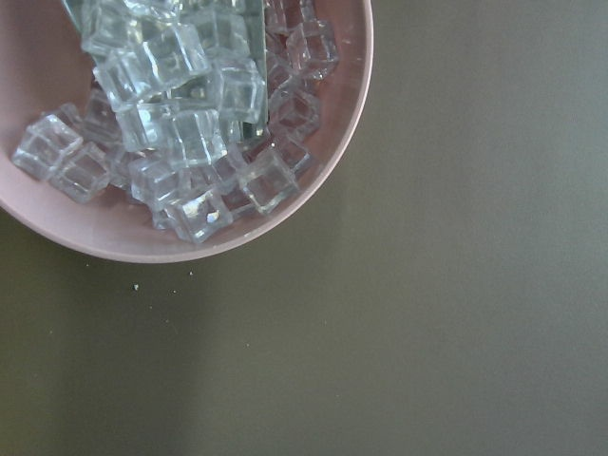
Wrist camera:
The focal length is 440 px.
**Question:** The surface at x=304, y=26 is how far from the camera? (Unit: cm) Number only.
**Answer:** 23.9

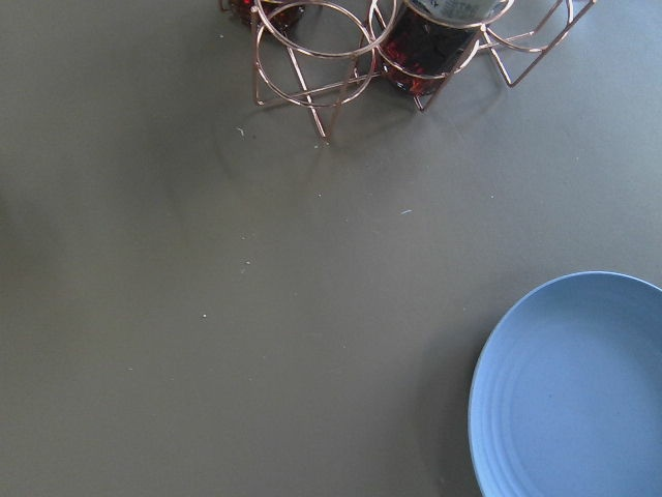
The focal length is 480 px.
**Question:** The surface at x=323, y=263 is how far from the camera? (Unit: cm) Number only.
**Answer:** 36.1

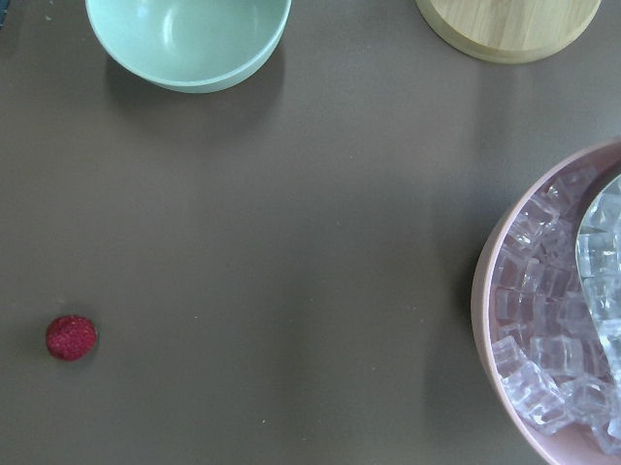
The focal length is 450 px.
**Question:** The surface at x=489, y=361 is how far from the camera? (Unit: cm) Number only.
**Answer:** 22.9

